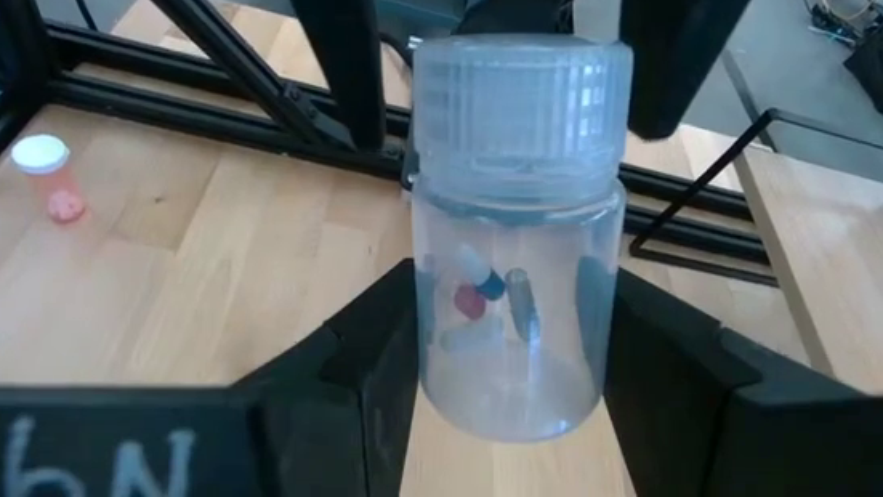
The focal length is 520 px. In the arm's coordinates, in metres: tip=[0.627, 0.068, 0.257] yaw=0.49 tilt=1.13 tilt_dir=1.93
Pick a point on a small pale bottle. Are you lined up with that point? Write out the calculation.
Small pale bottle: pixel (39, 151)
Going straight down, the gripper lands at: (500, 291)
Error right in the image ≈ -0.226 m
Error up in the image ≈ 0.177 m
Image right, in the arm's axes = (cos(yaw), sin(yaw)) = (cos(0.49), sin(0.49)) = (0.882, 0.471)
Image up, in the arm's axes = (-sin(yaw), cos(yaw)) = (-0.471, 0.882)
Move = error right · image right + error up · image up = -0.226 · (0.882, 0.471) + 0.177 · (-0.471, 0.882) = (-0.283, 0.050) m
Goal = tip + move = (0.627, 0.068) + (-0.283, 0.050) = (0.344, 0.118) m
Length of the move = √((-0.283)² + 0.050²) = 0.287 m
Lined up (within 0.02 m)? 0.287 ≥ 0.02, so no
